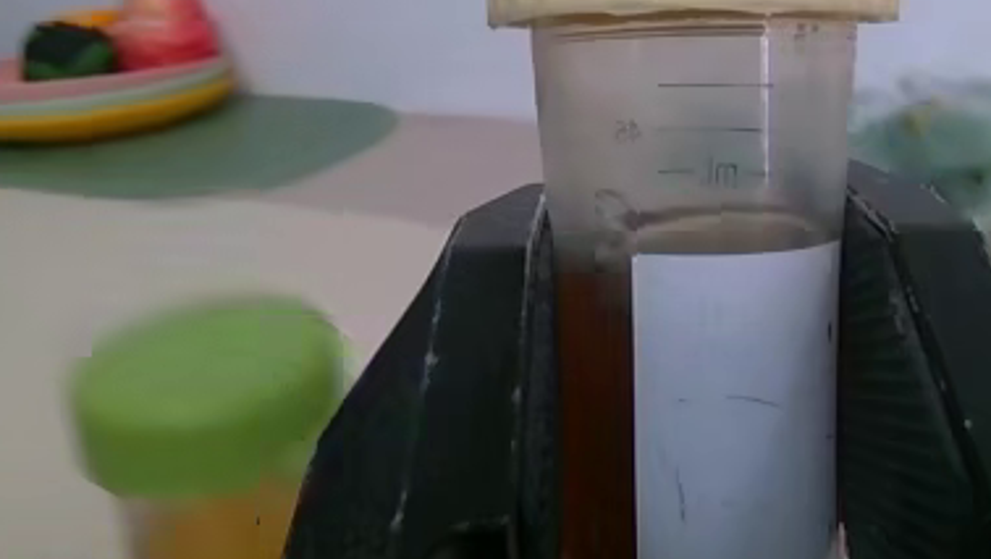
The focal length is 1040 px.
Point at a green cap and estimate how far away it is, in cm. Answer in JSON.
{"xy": [208, 397], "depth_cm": 12.9}
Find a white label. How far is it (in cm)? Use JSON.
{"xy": [738, 547], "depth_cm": 7.8}
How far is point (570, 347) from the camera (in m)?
0.082
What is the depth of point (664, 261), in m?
0.076
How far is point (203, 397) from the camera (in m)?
0.129
